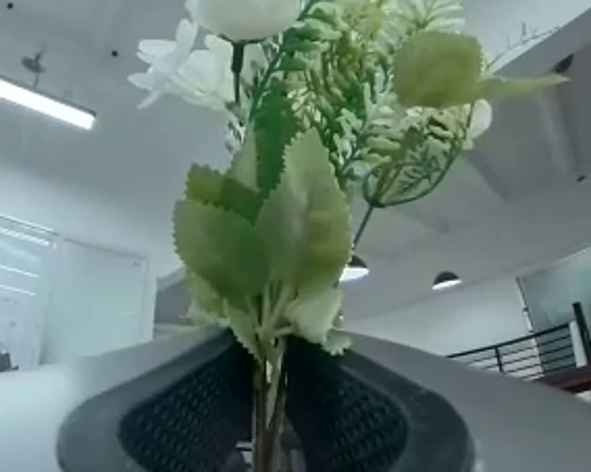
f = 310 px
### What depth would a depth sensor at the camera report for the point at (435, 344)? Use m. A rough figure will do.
6.8

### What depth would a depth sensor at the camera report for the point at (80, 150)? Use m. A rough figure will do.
3.4

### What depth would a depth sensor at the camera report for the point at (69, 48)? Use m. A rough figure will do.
2.4

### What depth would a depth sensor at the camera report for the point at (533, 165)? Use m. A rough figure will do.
4.5

